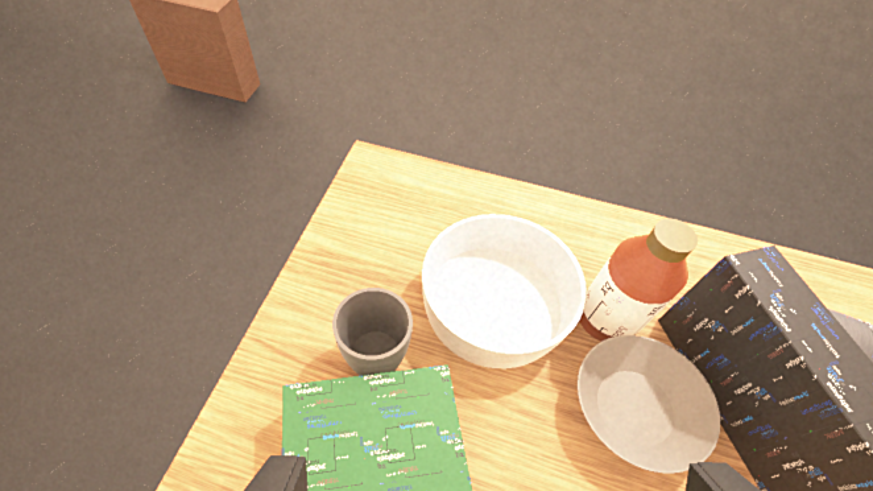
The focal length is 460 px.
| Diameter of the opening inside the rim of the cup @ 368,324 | 5.5 cm |
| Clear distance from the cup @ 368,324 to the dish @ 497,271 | 2.2 cm |
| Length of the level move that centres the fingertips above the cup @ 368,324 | 14.9 cm |
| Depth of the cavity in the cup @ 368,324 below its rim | 6.0 cm |
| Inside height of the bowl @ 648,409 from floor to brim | 2.2 cm |
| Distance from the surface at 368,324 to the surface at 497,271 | 14.0 cm |
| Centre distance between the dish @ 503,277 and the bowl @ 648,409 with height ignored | 14.5 cm |
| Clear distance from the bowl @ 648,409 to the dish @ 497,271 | 2.2 cm |
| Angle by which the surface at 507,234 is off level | 84 degrees |
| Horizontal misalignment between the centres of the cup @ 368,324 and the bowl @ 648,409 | 22.0 cm |
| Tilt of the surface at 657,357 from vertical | 45 degrees |
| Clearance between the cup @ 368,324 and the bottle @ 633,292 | 16.1 cm |
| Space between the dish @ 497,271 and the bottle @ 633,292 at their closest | 0.9 cm |
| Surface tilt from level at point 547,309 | 0 degrees |
